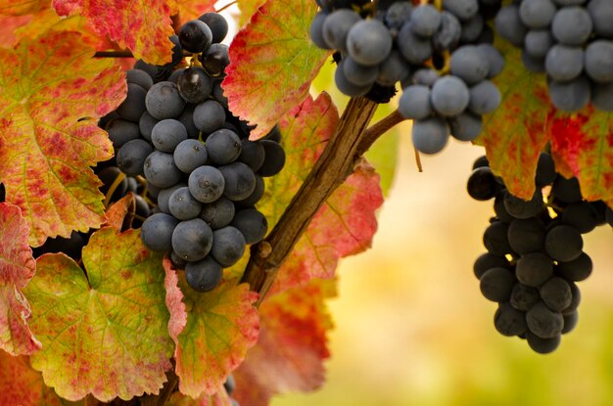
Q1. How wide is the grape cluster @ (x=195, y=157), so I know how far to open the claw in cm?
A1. 5.6 cm

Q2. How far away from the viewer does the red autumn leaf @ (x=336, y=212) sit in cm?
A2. 53.8 cm

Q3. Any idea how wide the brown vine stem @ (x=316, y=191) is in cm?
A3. 1.0 cm

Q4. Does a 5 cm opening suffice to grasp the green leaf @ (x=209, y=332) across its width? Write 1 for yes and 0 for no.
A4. 1

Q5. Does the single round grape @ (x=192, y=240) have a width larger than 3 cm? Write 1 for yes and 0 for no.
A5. 0

